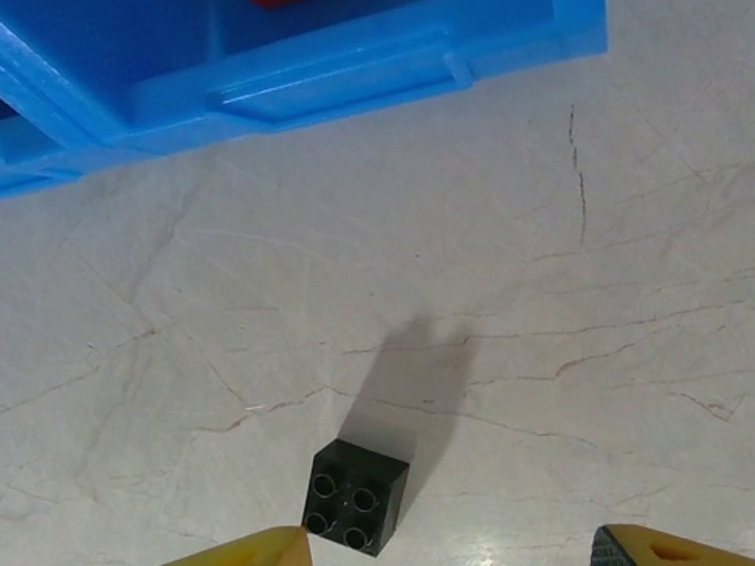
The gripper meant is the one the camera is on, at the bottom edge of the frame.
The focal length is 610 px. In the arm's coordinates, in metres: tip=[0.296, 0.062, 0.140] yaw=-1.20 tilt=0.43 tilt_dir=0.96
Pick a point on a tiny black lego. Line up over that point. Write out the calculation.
Tiny black lego: pixel (357, 495)
Spot straight below the gripper: (539, 388)
Gap right in the picture ≈ -0.064 m
Gap up in the picture ≈ -0.038 m
Picture right, in the arm's axes = (cos(yaw), sin(yaw)) = (cos(-1.20), sin(-1.20)) = (0.362, -0.932)
Picture up, in the arm's axes = (-sin(yaw), cos(yaw)) = (0.932, 0.362)
Move = gap right × picture right + gap up × picture up = -0.064 × (0.362, -0.932) + (-0.038) × (0.932, 0.362) = (-0.059, 0.046) m
New position = tip + move = (0.296, 0.062) + (-0.059, 0.046) = (0.237, 0.108) m
Distance to move = √((-0.059)² + 0.046²) = 0.075 m
Lined up before the move (within 0.02 m)? 0.075 ≥ 0.02, so no
